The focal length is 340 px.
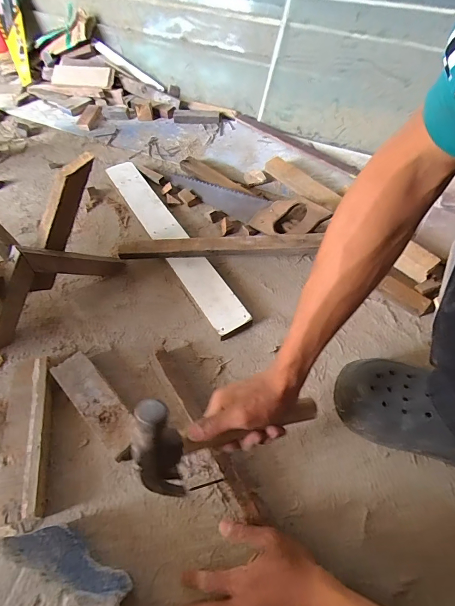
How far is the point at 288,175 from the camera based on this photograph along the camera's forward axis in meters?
0.740

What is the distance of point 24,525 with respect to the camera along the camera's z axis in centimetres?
41.6

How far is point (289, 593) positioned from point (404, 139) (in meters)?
0.442

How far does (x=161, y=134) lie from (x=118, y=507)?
823 mm

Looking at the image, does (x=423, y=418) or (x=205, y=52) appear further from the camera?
(x=205, y=52)

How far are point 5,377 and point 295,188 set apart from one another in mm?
640

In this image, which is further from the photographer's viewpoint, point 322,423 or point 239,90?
point 239,90

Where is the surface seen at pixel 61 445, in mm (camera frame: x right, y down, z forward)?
(-234, 201, 477)

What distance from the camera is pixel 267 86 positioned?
86.9cm

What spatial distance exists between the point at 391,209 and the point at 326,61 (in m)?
0.723

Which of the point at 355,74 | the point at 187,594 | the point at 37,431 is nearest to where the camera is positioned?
the point at 187,594

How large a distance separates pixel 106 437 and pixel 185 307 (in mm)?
242

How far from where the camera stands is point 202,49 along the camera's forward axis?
0.895 metres

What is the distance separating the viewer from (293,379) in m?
0.363

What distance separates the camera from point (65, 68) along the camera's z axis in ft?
3.027

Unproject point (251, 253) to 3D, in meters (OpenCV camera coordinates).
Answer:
(0.044, -0.093, 0.625)

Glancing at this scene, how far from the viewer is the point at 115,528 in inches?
16.58

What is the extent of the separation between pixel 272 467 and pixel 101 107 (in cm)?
96.3

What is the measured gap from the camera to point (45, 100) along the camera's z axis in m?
0.931

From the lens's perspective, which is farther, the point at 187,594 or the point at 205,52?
the point at 205,52

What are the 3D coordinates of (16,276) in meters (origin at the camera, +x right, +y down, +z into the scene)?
(-0.309, -0.039, 0.495)

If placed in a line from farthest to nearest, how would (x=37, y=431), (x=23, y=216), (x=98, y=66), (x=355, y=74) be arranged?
1. (x=98, y=66)
2. (x=355, y=74)
3. (x=23, y=216)
4. (x=37, y=431)

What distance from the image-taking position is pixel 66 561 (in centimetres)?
38.1
